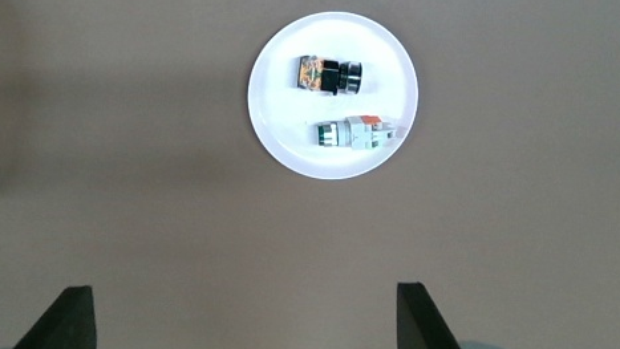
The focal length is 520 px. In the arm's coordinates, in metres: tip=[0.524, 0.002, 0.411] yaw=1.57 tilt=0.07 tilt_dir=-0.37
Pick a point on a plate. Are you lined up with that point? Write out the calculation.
Plate: pixel (286, 112)
Going straight down, the gripper lands at: (274, 95)
Offset right in the image ≈ 0.013 m
Offset up in the image ≈ -0.020 m
Image right, in the arm's axes = (cos(yaw), sin(yaw)) = (cos(1.57), sin(1.57)) = (0.001, 1.000)
Image up, in the arm's axes = (-sin(yaw), cos(yaw)) = (-1.000, 0.001)
Move = offset right · image right + offset up · image up = 0.013 · (0.001, 1.000) + (-0.020) · (-1.000, 0.001) = (0.020, 0.013) m
New position = tip + move = (0.524, 0.002) + (0.020, 0.013) = (0.544, 0.015) m
Distance to move = √(0.020² + 0.013²) = 0.024 m
Lined up (within 0.02 m)? 0.024 ≥ 0.02, so no
